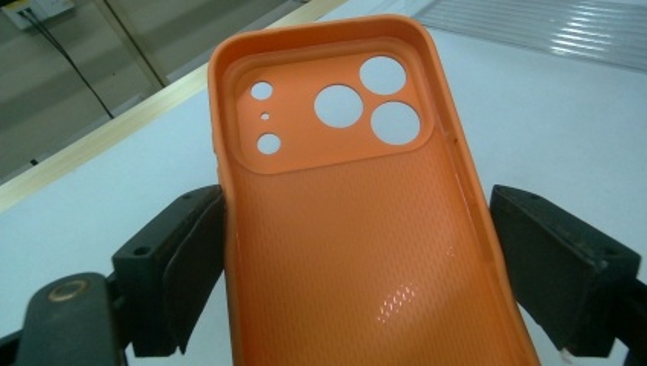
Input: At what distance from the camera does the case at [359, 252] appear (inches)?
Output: 3.4 inches
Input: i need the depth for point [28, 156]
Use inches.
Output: 45.1 inches
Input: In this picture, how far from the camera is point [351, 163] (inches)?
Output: 3.7 inches
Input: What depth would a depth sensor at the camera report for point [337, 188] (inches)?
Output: 3.6 inches
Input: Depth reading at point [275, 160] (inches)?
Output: 3.7 inches
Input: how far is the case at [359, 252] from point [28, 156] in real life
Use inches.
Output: 58.6 inches
